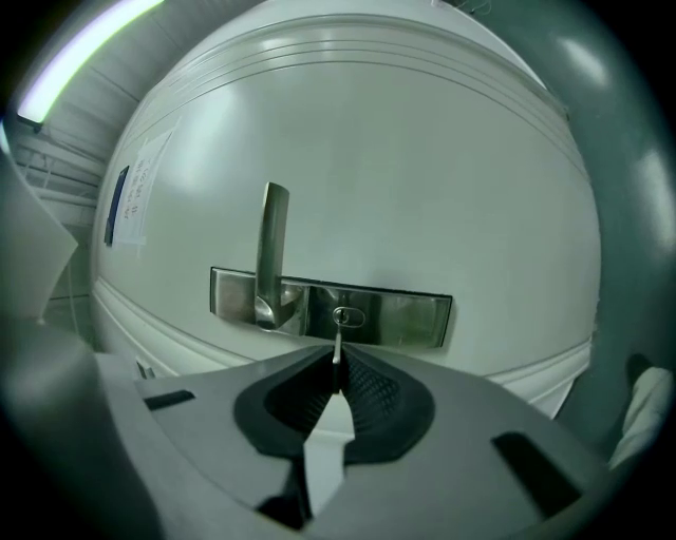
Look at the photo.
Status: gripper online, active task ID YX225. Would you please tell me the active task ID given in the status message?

The active task ID is YX225.

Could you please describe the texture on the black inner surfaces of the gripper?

The black inner surfaces of the gripper have a fine, bumpy grid texture.

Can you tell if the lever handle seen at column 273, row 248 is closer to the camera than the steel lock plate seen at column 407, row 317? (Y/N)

Y

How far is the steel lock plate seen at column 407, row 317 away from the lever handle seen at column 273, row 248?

158 millimeters

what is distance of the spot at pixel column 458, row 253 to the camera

171 millimeters

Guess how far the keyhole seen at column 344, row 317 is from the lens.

174 millimeters

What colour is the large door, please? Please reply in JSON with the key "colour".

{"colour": "white"}

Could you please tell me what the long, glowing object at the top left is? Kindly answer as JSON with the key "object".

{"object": "light"}

